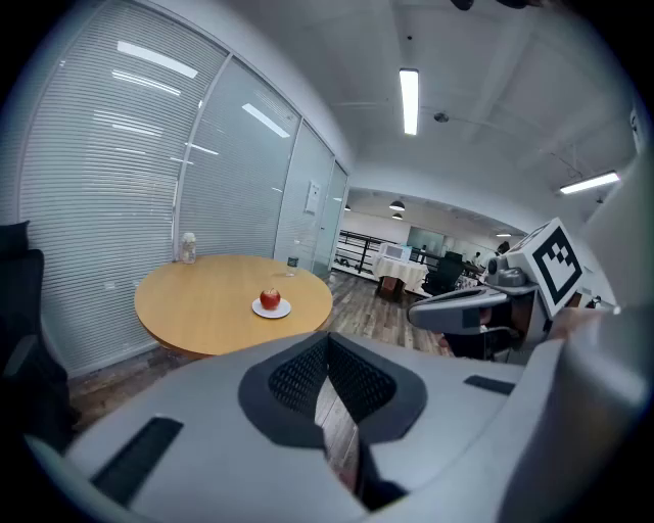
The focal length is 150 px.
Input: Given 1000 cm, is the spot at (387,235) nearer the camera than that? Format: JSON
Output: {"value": true}
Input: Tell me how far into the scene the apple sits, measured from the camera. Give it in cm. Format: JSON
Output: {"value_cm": 55}
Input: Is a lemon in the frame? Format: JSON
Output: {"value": false}
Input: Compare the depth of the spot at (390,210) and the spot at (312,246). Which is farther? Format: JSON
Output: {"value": "spot at (390,210)"}
